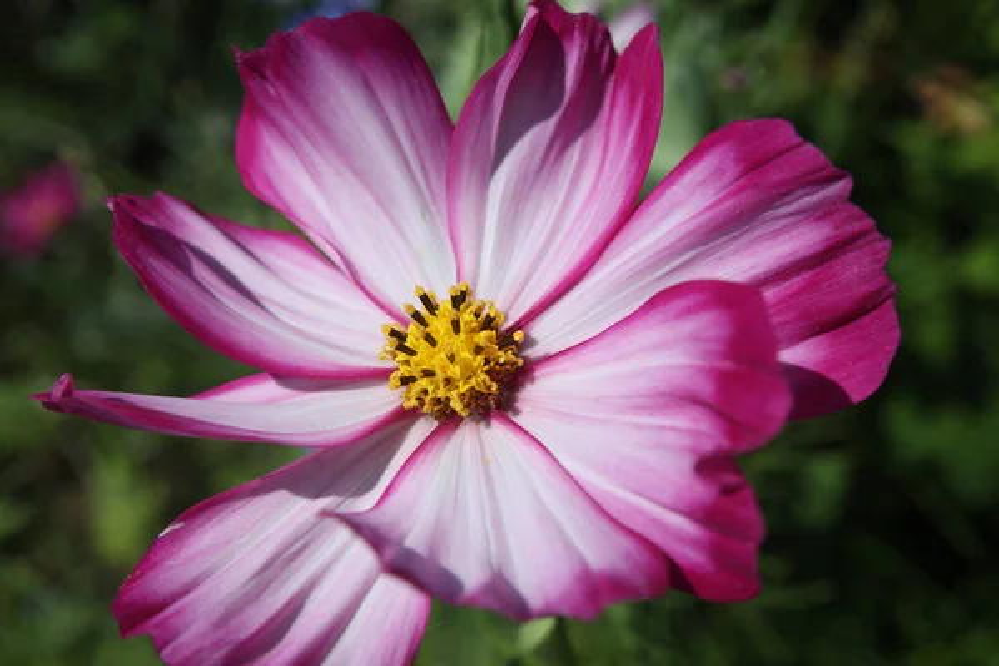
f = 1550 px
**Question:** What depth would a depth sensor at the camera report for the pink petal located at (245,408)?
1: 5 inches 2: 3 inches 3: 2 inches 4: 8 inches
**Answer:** 1: 5 inches

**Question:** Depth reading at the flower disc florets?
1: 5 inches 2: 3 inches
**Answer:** 1: 5 inches

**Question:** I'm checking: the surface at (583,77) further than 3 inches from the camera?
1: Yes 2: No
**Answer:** 1: Yes

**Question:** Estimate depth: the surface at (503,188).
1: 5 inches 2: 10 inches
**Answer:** 1: 5 inches

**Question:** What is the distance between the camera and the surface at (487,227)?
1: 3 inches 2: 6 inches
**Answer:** 2: 6 inches

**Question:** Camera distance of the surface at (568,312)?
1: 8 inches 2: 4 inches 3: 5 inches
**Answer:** 3: 5 inches

